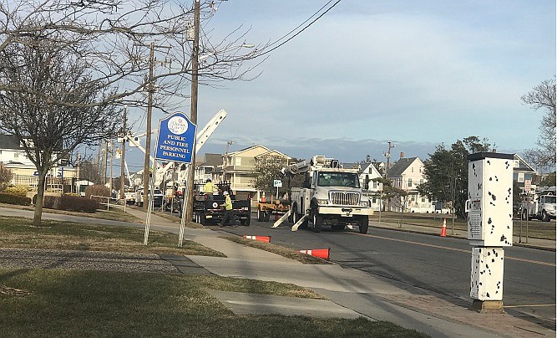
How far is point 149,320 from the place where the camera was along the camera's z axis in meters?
7.87

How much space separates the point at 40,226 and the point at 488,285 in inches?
599

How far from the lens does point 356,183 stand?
31906 millimetres

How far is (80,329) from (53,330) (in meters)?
0.27

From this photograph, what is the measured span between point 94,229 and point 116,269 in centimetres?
1077

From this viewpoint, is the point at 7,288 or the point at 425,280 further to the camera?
the point at 425,280

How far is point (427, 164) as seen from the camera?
5759cm

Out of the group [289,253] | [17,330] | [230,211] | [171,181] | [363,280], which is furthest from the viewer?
[171,181]

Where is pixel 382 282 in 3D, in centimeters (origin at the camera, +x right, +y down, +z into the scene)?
(208, 226, 1430)

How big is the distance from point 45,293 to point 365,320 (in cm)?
403

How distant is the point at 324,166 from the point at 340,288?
2020cm

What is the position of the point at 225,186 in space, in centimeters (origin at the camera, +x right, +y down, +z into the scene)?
(-274, 88, 3675)

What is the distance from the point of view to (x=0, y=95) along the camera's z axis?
916 cm

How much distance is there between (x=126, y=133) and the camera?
21891 mm

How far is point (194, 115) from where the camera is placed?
102 feet

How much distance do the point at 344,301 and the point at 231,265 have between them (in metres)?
4.57

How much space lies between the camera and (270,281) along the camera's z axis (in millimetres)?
12305

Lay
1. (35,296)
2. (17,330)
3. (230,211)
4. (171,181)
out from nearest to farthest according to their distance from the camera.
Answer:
(17,330)
(35,296)
(230,211)
(171,181)

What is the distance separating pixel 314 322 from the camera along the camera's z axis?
8273 millimetres

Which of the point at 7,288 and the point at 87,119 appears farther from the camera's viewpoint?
the point at 87,119

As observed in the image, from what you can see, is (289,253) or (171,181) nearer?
(289,253)

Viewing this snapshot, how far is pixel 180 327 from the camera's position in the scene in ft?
24.9

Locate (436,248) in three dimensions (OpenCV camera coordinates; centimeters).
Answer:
(525, 262, 2383)
